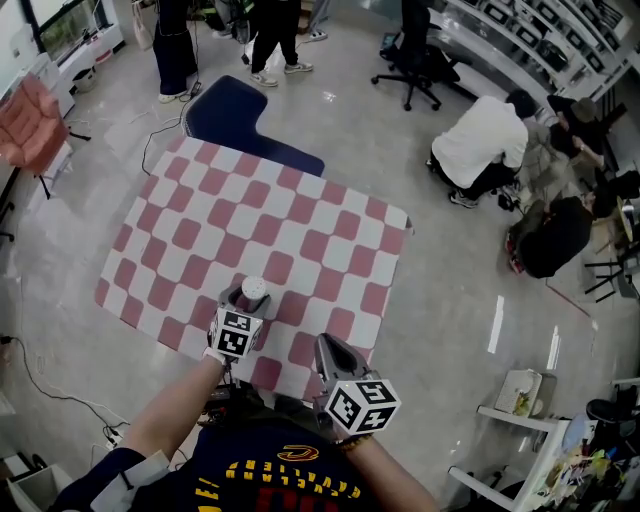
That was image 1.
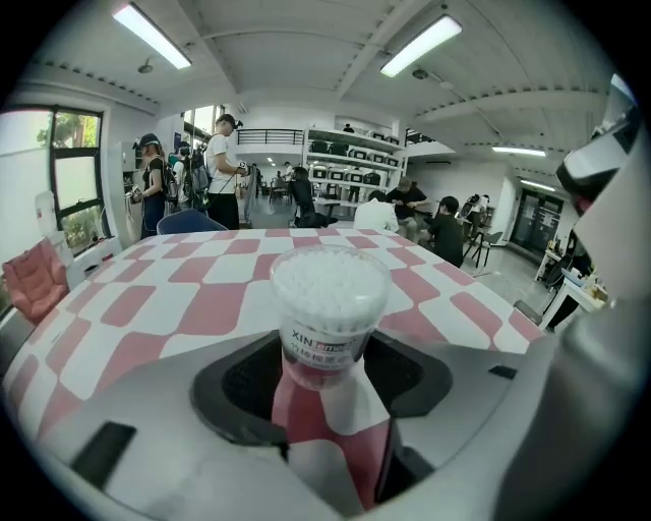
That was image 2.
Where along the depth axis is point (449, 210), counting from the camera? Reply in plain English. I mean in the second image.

The camera is separated from point (449, 210) by 1.41 meters.

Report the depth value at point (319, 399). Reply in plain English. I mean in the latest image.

The distance from the camera to point (319, 399) is 0.08 meters.

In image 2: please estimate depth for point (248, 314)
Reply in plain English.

The estimated depth of point (248, 314) from the camera is 0.15 meters.

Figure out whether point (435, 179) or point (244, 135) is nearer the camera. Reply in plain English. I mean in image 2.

Of the two, point (244, 135) and point (435, 179), the one nearest the camera is point (435, 179).

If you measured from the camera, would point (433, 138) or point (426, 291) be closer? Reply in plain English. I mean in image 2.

Of point (433, 138) and point (426, 291), the camera is closer to point (426, 291).

